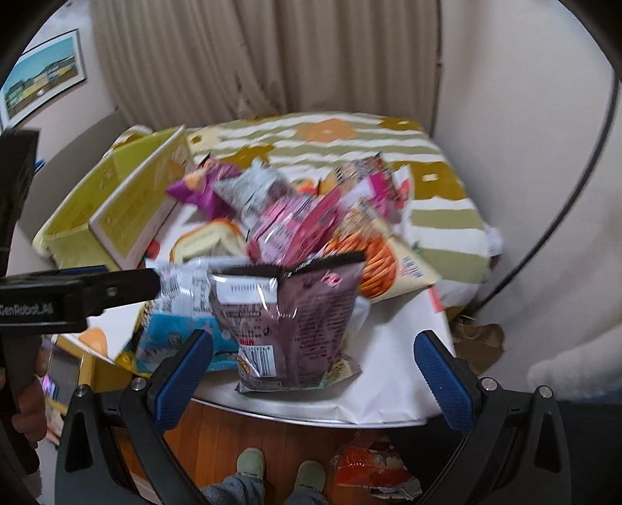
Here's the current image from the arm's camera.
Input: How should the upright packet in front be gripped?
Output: Gently, by its top edge.
Input: What's the extra depth of the spot at <220, 220> beyond the spot at <401, 409>, in inches?
Output: approx. 4 inches
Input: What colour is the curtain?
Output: The curtain is beige.
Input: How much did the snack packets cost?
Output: Can't tell from the photo.
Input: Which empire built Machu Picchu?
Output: The Inca Empire built Machu Picchu.
Input: If I'm looking through this camera, how far away is the striped cloth at <428, 183>, in inches?
Output: approx. 24 inches
Input: depth of the upright mauve packet at <292, 323>
In inches, please.
Output: approx. 6 inches
Input: i need the depth for the blue packet at <171, 334>
In inches, please.
Output: approx. 6 inches
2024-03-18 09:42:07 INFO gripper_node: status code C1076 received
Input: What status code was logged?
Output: C1076
